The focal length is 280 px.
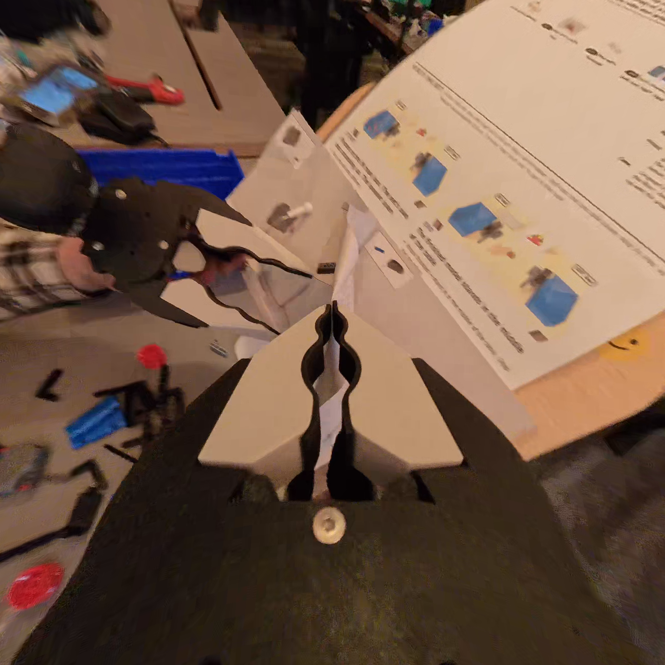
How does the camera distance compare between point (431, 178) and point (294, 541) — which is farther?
point (431, 178)

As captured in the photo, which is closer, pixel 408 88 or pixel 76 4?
pixel 408 88

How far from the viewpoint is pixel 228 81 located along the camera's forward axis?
31.95 inches

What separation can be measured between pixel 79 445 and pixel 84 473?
0.108 ft

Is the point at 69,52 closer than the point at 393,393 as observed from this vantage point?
No

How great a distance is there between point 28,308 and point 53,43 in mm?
808

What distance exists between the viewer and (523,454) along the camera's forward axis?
0.178 meters

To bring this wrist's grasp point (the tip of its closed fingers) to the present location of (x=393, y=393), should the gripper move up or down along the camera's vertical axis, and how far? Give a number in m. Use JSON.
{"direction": "down", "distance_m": 0.033}

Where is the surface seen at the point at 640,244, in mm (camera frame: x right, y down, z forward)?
(185, -53, 168)

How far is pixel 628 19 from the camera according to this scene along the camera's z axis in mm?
206

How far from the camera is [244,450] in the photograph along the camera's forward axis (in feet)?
0.216

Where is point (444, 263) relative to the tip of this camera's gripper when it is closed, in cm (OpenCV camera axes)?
(8.6, -3.9, 6.2)

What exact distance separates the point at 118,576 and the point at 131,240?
0.223 m

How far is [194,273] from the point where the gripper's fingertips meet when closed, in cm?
15.7

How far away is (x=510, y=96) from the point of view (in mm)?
216

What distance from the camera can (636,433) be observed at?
1.298 m

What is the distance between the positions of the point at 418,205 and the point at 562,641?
24.5 centimetres

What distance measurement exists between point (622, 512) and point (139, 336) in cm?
181.5

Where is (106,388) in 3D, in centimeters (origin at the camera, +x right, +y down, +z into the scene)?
(-30.5, 7.6, 37.7)

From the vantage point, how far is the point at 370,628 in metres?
0.039

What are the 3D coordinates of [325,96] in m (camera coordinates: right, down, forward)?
(-0.061, -2.043, 2.415)

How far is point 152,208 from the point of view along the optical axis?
0.673ft

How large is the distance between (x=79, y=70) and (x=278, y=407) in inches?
38.92

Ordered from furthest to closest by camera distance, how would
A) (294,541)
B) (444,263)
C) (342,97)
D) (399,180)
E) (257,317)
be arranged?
(342,97), (257,317), (399,180), (444,263), (294,541)

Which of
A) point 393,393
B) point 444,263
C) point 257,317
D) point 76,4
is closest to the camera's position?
point 393,393

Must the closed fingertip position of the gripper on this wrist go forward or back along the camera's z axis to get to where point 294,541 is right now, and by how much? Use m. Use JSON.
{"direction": "back", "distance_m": 0.105}

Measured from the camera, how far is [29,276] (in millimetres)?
253
